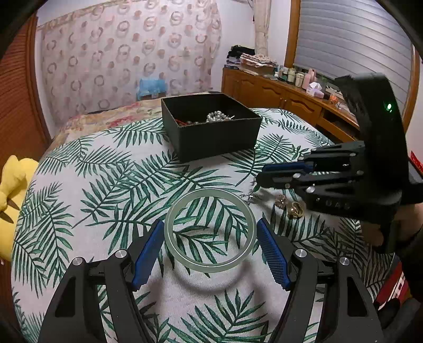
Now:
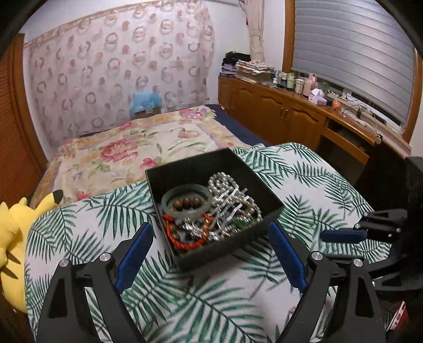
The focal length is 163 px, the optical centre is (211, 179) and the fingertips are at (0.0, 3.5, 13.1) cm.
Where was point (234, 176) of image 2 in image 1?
[227, 114]
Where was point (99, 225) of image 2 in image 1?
[114, 141]
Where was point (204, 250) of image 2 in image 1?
[200, 125]
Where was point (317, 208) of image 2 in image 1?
[297, 144]
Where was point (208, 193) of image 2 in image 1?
[205, 121]
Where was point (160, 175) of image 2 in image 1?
[173, 106]
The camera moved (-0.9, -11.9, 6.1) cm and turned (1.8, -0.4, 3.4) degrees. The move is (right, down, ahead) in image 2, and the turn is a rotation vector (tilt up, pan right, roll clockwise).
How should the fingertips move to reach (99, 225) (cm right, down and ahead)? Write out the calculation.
In image 1: (114, 141)
Lens distortion: too large to triangulate
Depth by eye ≈ 19.6 cm
Right of the camera ≈ -16.9 cm
Down from the camera ≈ 6.9 cm
Offset = (right, down, depth) − fingertips = (-16.9, 6.9, 19.6) − (0.0, 3.5, 13.1) = (-16.9, 3.4, 6.5) cm
If I closed now, would that point be between the fingertips? no
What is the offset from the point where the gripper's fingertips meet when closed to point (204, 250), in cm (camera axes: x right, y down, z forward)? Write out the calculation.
In image 1: (200, 125)
Lens distortion: small
With the camera's turn undone = (200, 125) rotated by (-1.8, 0.4, -3.4) degrees = (198, 131)
Disparity in y = 131 − 250 = -119 px
Pixels from centre = 131 − 179 = -48 px
Depth = (focal length × move down − pixels from centre × move ahead) ÷ disparity = (163 × (-11.9) − (-48) × 6.1) ÷ (-119) = (-1939.7 − (-292.8)) ÷ (-119) = -1646.9 ÷ (-119) = 13.8 cm
Right of the camera ≈ -0.6 cm
Down from the camera ≈ 6.5 cm
Offset = (right, down, depth) − fingertips = (-0.6, 6.5, 13.8) − (0.0, 3.5, 13.1) = (-0.6, 3.0, 0.7) cm
If I closed now, would that point be between the fingertips? no
